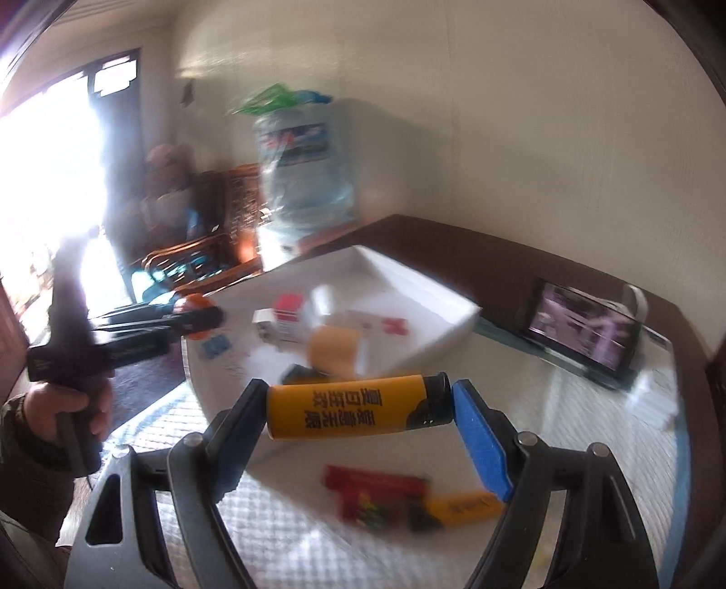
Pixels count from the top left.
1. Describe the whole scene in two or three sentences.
A black gripper holds an orange-yellow cylinder with a black end above a table covered with a white textured cloth. On the table are a white open container with several small items in it, some red and yellow items lying loose, and a dark device with a lit screen. On the left, a hand holds another dark gripper, with a chair and a bright opening behind it.
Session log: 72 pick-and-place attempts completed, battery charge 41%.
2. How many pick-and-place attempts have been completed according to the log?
72 attempts
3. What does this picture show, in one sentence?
It shows two hand-held grippers being used at a covered table, with one holding a yellow cylinder near a white container of small items.
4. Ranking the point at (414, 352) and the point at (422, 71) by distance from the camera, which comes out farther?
the point at (422, 71)
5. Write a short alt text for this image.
A black gripper holds a yellow cylinder over a cloth-covered table with a white container.
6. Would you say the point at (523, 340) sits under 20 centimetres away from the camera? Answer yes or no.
no
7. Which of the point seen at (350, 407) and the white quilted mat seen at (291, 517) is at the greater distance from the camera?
the white quilted mat
